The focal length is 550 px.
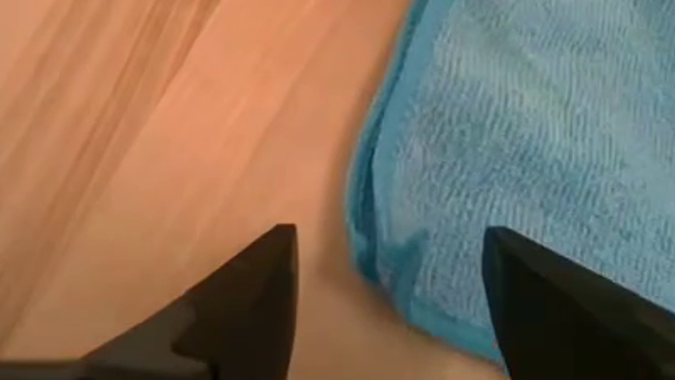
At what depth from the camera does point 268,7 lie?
0.13 metres

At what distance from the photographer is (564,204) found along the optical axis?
139 mm

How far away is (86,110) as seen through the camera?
0.11 meters

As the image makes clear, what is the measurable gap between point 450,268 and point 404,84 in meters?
0.04

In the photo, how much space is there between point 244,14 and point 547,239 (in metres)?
0.09

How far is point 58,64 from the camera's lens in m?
0.11

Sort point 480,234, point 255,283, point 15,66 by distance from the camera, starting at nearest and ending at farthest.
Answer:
point 255,283 → point 15,66 → point 480,234

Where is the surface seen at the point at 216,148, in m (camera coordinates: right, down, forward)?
(-0.026, -0.009, 0.117)

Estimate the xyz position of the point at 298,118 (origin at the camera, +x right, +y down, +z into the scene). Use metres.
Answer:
(-0.009, -0.016, 0.124)

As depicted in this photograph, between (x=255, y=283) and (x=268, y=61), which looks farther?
(x=268, y=61)

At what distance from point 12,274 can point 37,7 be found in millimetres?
56

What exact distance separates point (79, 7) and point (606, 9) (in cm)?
14.5

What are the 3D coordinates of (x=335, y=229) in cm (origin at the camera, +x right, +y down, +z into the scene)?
(0.0, 0.9, 12.0)

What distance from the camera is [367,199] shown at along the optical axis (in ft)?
0.41

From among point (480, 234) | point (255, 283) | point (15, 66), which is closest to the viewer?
point (255, 283)

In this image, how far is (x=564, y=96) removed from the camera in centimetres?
14.8

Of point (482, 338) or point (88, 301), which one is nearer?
point (88, 301)

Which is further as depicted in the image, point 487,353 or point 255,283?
point 487,353

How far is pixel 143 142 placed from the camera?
0.369 ft

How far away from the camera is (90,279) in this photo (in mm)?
104

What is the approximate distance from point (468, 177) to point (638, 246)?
51 mm

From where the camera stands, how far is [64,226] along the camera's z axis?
0.10m

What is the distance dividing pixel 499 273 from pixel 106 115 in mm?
83
